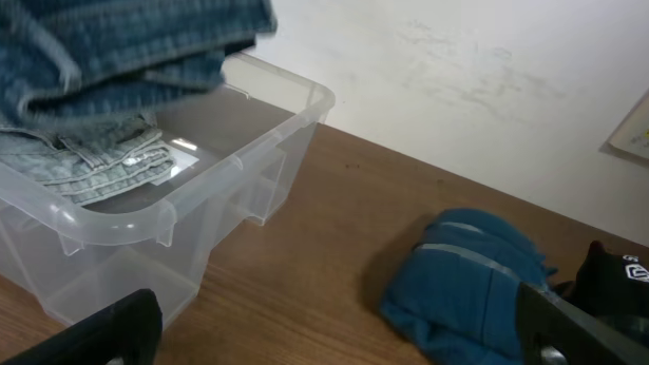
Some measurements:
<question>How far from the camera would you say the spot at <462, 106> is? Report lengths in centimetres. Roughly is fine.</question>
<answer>Around 57 centimetres.</answer>
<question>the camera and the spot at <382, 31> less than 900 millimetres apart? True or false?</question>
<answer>True</answer>
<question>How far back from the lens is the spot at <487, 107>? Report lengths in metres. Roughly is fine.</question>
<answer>Looks like 0.56 metres.</answer>
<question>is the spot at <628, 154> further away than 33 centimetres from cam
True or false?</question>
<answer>True</answer>
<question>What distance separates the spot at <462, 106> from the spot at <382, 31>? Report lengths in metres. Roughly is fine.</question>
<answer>About 0.18 metres, straight-line.</answer>
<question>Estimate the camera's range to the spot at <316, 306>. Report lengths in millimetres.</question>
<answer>I'd say 297 millimetres.</answer>
